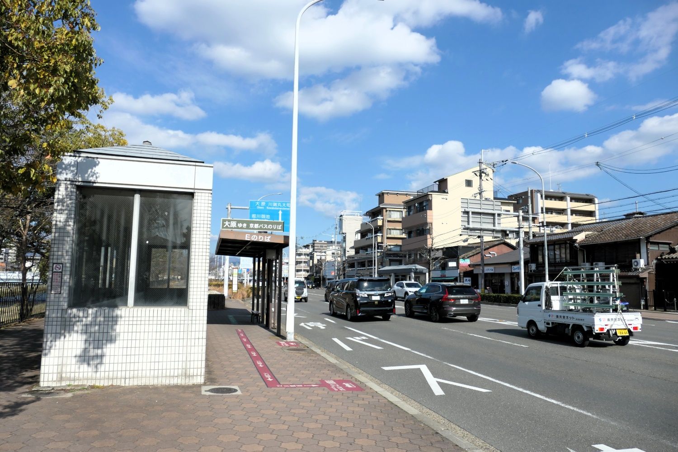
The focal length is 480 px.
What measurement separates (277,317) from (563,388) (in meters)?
9.92

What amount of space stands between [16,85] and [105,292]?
327 centimetres

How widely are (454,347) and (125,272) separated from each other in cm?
910

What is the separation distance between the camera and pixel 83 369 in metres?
7.40

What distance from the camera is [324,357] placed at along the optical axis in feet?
37.3

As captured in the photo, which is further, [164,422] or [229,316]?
[229,316]

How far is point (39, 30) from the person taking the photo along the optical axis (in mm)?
7141

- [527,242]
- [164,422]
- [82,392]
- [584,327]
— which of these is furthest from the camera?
[527,242]

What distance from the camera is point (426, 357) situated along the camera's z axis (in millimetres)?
11883

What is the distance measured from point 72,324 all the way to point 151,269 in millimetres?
1395

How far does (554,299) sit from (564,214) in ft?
222

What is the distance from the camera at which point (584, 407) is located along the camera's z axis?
7250 millimetres

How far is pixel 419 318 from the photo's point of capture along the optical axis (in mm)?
23250

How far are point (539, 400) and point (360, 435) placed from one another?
3.60 meters

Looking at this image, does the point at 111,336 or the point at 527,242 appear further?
the point at 527,242

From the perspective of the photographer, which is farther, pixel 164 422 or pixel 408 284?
pixel 408 284

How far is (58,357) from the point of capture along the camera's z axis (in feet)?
24.0

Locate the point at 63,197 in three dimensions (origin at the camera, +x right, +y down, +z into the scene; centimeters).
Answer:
(-434, -45, 760)

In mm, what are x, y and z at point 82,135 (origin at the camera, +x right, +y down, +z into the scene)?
(-9498, -3362, 17875)

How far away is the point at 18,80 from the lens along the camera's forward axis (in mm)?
6969

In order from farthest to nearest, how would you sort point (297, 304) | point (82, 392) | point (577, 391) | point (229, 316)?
point (297, 304), point (229, 316), point (577, 391), point (82, 392)

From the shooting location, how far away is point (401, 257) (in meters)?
74.1

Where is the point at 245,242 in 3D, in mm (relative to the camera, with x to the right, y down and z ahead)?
(-3084, 542, 15844)
